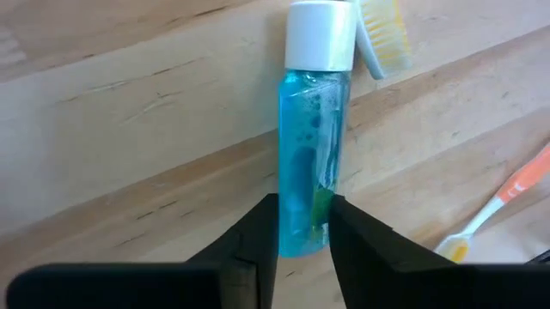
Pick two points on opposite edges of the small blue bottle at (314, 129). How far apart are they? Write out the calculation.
Physical size ~ 2.1 cm
Opposite edges: (279, 126), (342, 132)
Size in the image = sqrt((342 - 279)**2 + (132 - 126)**2) = 63 px
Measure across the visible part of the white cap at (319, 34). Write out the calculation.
Physical size ~ 2.1 cm
Opposite edges: (286, 33), (354, 37)
Size in the image = sqrt((354 - 286)**2 + (37 - 33)**2) = 68 px
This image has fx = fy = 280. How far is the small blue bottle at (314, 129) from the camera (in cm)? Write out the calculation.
Distance = focal length * physical size / size in the image = 280 * 2.1 / 63 = 9.3 cm
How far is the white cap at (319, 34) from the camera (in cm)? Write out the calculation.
Distance = focal length * physical size / size in the image = 280 * 2.1 / 68 = 8.6 cm
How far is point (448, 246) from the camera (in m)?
0.169
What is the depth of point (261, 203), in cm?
9.7
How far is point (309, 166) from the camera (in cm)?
9.3
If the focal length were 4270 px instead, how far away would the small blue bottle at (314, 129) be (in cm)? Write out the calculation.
Distance = focal length * physical size / size in the image = 4270 * 2.1 / 63 = 142.3 cm
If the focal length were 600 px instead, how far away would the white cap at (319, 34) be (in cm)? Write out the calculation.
Distance = focal length * physical size / size in the image = 600 * 2.1 / 68 = 18.5 cm
